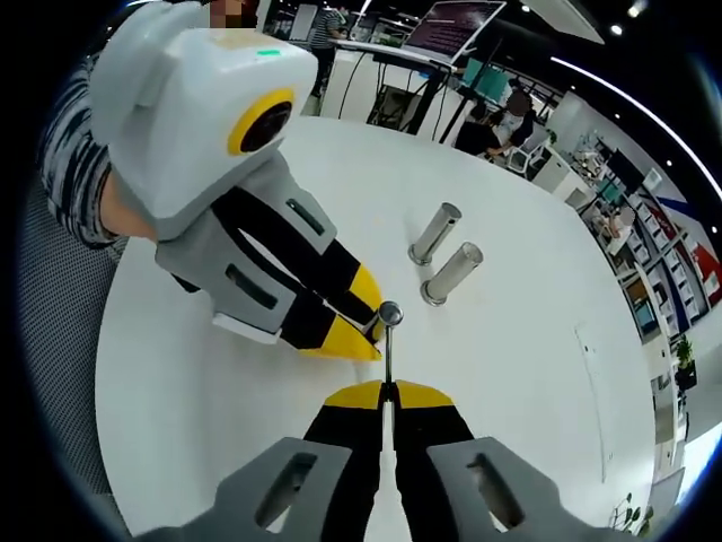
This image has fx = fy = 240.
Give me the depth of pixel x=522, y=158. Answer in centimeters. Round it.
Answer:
185
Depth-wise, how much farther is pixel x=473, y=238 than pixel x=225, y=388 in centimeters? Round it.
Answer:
17
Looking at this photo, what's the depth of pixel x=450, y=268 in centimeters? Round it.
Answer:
18
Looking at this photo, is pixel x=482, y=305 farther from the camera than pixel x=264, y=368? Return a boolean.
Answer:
True
